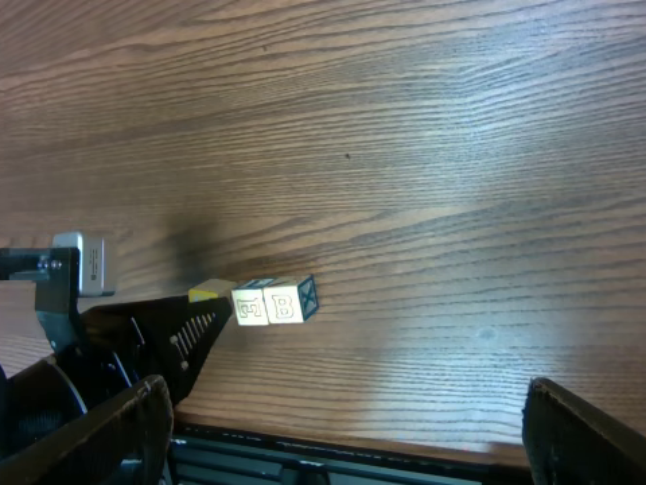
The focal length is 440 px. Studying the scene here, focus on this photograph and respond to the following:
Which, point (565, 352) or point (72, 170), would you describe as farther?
point (72, 170)

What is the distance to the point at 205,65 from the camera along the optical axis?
35.3 centimetres

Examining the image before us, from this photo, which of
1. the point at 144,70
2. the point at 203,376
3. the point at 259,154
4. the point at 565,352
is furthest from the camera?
the point at 203,376

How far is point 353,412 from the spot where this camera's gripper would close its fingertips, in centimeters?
29.8

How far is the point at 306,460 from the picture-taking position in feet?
1.256

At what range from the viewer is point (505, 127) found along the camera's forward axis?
274 mm

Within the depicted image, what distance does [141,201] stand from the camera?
412 mm

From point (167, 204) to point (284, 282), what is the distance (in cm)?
13.8

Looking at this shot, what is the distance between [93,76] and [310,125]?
0.723 feet

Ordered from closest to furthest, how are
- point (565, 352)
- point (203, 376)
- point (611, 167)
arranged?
point (611, 167) < point (565, 352) < point (203, 376)

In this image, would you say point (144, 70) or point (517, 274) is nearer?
point (517, 274)

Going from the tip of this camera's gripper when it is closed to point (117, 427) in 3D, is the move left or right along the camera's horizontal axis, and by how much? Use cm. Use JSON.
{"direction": "left", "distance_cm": 3.9}

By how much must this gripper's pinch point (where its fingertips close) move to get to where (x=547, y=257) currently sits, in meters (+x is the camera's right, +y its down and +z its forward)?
(0.144, -0.024, 0.186)

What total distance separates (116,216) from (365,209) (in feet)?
0.829

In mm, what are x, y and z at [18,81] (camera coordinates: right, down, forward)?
(-301, -159, 443)

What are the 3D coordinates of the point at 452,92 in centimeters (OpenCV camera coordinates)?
(8.6, -9.9, 28.3)

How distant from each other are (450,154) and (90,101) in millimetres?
330

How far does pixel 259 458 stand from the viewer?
40.5cm

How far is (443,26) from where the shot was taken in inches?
10.88

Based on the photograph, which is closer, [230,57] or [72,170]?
[230,57]

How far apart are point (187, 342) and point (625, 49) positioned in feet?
1.095

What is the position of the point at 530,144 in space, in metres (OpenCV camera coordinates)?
(0.133, -0.062, 0.271)

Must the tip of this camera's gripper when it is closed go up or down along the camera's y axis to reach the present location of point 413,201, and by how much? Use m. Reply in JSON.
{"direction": "up", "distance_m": 0.064}

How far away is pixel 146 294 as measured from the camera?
17.22 inches

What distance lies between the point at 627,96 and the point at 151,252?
39.6cm

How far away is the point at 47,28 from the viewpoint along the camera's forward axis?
412 millimetres

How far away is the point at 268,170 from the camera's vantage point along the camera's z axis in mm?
351
